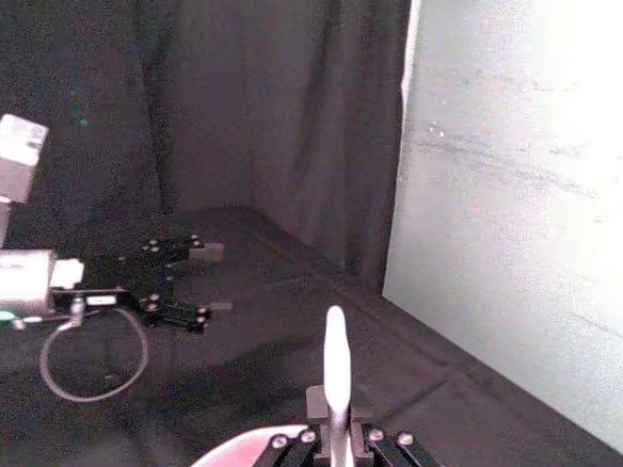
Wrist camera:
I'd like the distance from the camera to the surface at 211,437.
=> 365 millimetres
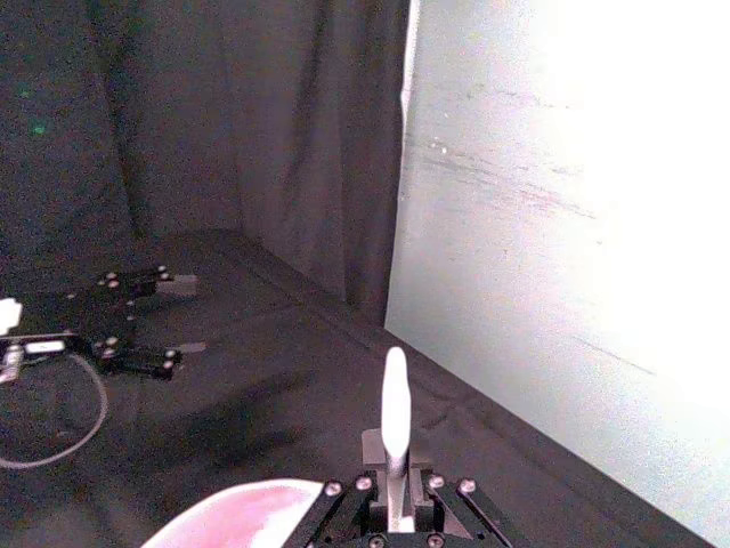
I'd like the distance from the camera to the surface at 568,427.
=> 759 millimetres
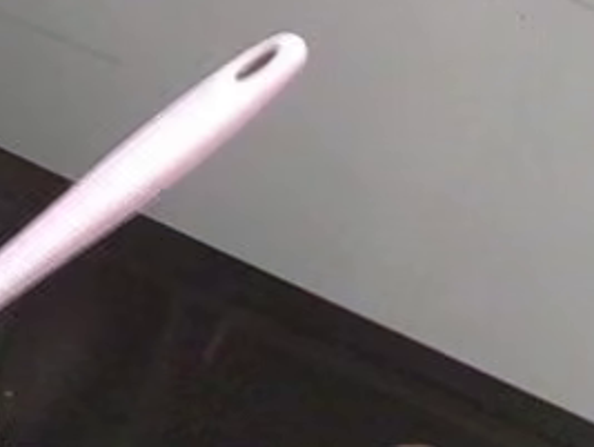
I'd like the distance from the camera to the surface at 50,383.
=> 321 millimetres
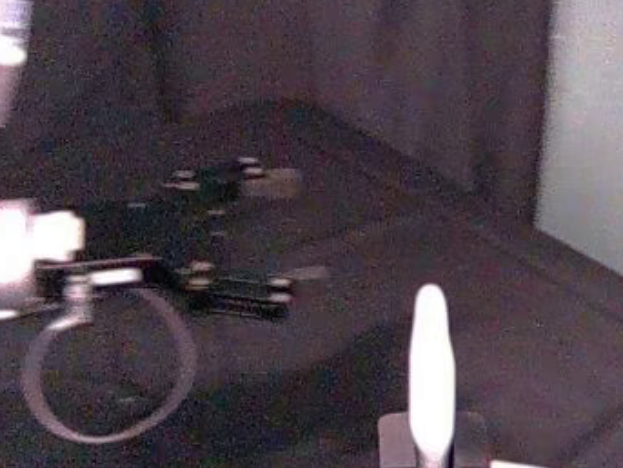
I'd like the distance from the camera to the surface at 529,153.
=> 939 millimetres
